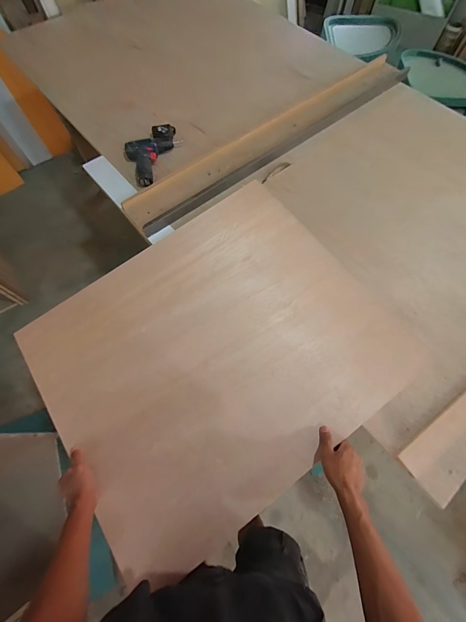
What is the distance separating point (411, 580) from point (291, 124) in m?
1.89

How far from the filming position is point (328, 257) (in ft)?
2.58

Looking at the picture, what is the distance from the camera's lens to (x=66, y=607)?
38.1 cm

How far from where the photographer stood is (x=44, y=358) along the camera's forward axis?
728 millimetres

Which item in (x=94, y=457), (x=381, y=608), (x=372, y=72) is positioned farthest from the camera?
(x=372, y=72)

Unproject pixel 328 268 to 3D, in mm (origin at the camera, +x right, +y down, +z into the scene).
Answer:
(268, -118, 767)

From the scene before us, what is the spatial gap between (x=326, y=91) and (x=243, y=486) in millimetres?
1394

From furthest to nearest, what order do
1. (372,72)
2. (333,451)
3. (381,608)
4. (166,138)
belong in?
(372,72) > (166,138) > (333,451) > (381,608)

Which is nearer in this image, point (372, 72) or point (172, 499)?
point (172, 499)

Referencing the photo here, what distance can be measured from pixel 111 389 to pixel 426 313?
875 millimetres

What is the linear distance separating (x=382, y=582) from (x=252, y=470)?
0.28 meters

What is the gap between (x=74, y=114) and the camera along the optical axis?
106.1cm

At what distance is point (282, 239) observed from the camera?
800 millimetres

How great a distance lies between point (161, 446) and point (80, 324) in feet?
1.29

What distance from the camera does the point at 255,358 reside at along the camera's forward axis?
0.70 metres

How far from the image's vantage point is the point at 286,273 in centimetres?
76.9

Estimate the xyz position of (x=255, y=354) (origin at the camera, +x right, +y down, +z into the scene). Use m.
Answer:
(0.056, 0.111, 0.701)

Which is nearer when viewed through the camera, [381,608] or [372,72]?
[381,608]

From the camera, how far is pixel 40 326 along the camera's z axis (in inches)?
30.03

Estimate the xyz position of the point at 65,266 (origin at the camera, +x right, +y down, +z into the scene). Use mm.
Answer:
(-1070, -285, 1747)

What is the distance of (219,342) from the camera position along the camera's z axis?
0.71 meters

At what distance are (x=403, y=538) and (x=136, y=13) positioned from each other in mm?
2766

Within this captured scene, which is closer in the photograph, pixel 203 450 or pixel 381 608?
pixel 381 608
